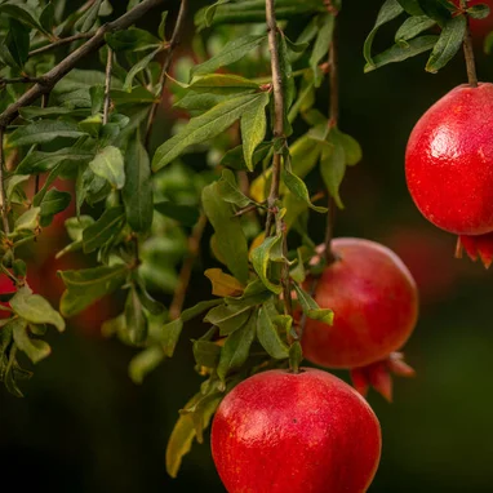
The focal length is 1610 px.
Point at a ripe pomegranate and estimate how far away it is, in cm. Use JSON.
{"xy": [480, 167], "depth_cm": 80.1}
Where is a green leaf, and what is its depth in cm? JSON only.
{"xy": [204, 128], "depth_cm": 79.0}
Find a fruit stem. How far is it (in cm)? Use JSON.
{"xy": [333, 123], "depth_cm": 92.0}
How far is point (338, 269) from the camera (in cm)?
92.6
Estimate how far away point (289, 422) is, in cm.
77.1
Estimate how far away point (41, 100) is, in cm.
82.7
